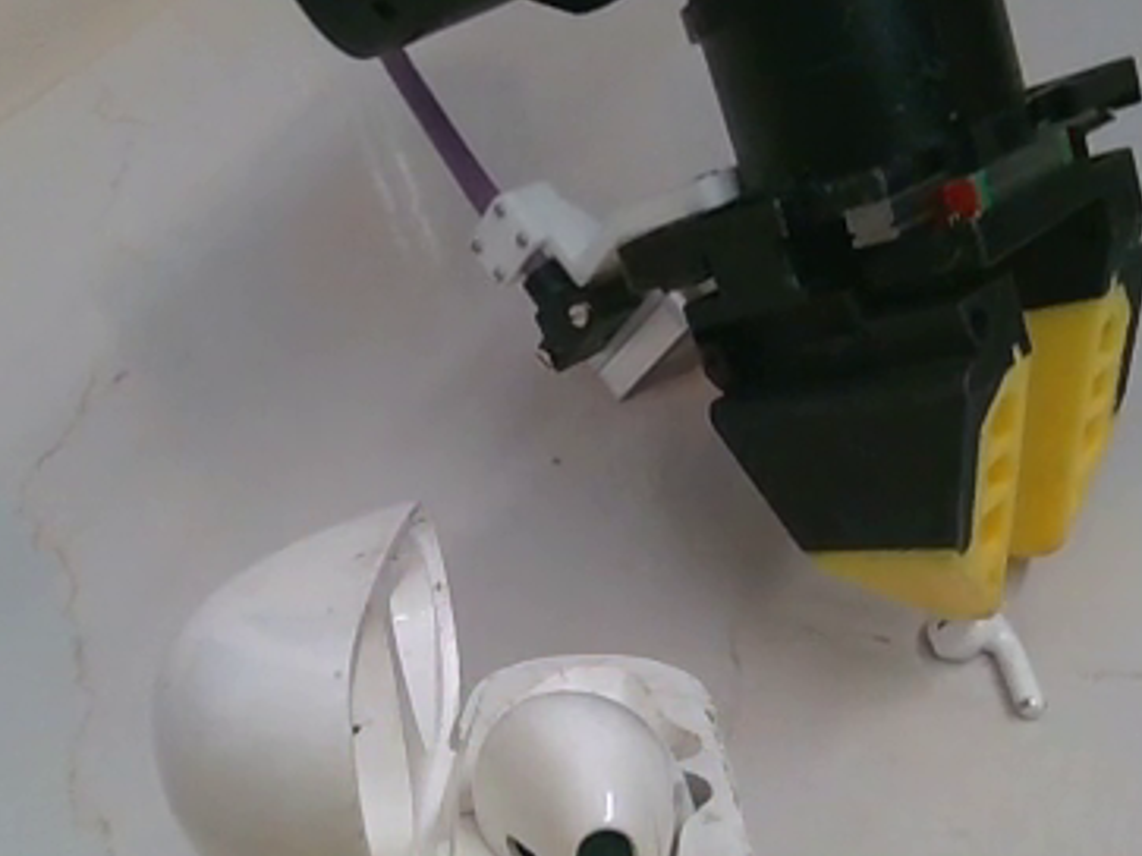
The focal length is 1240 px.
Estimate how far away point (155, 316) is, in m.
0.455
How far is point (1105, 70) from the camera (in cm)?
24.6
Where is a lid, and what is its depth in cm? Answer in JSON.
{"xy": [309, 684], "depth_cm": 7.0}
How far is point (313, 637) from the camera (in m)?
0.073
